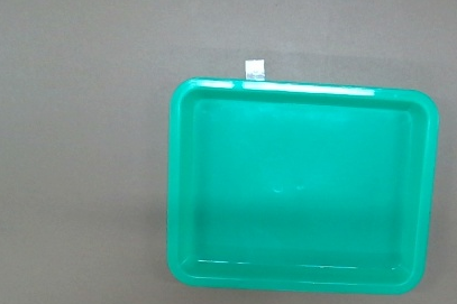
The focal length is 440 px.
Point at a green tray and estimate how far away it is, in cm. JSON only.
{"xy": [296, 186], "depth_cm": 57.7}
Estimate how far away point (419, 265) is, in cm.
56.7
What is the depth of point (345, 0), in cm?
54.7
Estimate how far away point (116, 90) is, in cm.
55.4
